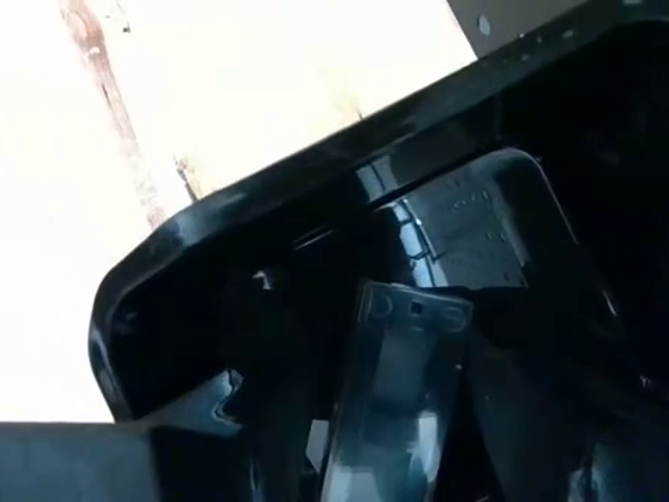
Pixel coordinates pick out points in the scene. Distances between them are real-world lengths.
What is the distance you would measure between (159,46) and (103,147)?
4.0 cm

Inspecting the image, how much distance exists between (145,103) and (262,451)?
13.5cm

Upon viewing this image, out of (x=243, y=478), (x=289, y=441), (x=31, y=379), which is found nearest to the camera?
(x=243, y=478)

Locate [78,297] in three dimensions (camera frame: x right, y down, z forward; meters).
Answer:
(-0.087, 0.016, 0.155)

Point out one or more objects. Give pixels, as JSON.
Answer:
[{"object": "black bin", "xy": [629, 166]}]

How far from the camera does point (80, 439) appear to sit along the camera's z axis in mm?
35

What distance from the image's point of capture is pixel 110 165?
0.156 m

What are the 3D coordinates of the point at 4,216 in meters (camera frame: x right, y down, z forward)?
(-0.112, -0.012, 0.155)

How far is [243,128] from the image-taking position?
6.20 inches

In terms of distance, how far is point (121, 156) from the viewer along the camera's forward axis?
0.156m

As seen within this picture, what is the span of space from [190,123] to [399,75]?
0.075 metres

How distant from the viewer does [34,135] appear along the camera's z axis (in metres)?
0.156

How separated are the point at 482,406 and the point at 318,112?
0.111 meters

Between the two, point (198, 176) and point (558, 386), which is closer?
point (558, 386)

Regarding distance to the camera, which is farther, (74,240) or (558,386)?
(74,240)

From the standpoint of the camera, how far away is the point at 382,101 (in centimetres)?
15.9

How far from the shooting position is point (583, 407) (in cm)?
6.1

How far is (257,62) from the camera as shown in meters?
0.158
